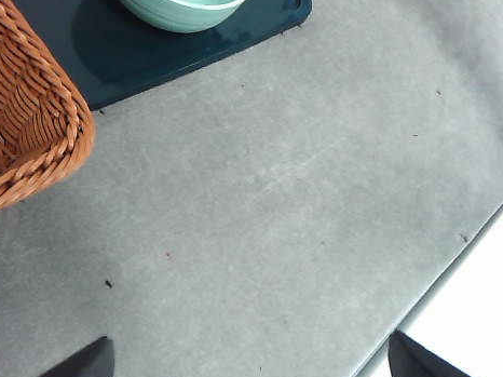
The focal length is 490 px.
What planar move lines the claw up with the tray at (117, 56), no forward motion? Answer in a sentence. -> Depth aside, aligning with the tray at (117, 56) needs a move of 4.0 inches left and 2.5 inches up.
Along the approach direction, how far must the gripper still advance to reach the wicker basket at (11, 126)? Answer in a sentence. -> The axial distance from the jaws to the wicker basket is 7.5 inches.
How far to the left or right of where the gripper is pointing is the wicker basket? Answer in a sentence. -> In the left-right direction, the wicker basket is displaced from the claw by 5.7 inches left.
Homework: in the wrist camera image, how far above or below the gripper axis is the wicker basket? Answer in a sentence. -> For the arm to point straight at the wicker basket, its up/down shift in the gripper's own frame is 1.0 inches up.
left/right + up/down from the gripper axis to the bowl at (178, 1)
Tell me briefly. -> Move the gripper 2.1 inches left and 3.9 inches up.
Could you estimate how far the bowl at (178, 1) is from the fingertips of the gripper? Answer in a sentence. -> Right now, the bowl is 11.4 inches from the gripper tips.
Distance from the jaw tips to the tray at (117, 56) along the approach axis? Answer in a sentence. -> Along the tool axis, the tray at (117, 56) sits beyond the tool tip by 10.9 inches.
